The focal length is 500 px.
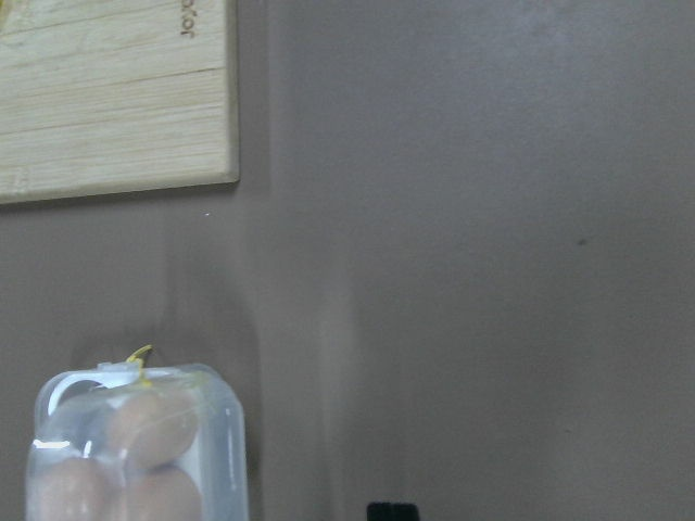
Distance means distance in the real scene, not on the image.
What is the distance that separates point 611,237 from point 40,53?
0.365 meters

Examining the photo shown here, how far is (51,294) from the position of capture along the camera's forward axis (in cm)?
33.1

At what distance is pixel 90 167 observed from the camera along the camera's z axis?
12.27 inches

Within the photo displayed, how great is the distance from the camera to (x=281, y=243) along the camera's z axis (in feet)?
0.978

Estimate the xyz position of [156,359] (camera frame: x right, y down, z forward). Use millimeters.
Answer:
(-119, 62, 310)

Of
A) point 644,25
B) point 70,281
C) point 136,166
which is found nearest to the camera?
point 644,25

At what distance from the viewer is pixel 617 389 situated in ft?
0.830

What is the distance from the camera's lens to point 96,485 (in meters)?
0.258

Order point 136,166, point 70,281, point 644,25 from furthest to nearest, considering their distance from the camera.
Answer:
point 70,281, point 136,166, point 644,25

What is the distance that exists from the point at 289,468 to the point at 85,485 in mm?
106

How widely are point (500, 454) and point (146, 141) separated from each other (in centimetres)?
26.9

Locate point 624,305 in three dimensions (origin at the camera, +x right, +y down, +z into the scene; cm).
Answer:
(14.0, 2.4, 25.5)

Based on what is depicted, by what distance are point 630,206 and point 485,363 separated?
0.360 ft

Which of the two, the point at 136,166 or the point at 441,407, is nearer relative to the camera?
the point at 441,407

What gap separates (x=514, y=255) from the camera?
0.882ft

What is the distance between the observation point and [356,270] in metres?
0.287

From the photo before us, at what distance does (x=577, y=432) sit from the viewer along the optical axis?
0.256 m

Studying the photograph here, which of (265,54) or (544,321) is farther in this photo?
(265,54)

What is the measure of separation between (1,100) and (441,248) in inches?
11.89

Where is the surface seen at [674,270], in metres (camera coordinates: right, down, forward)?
(0.163, 0.006, 0.251)

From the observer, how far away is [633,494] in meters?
0.248

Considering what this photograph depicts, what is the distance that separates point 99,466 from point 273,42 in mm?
261

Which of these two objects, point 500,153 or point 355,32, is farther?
point 355,32
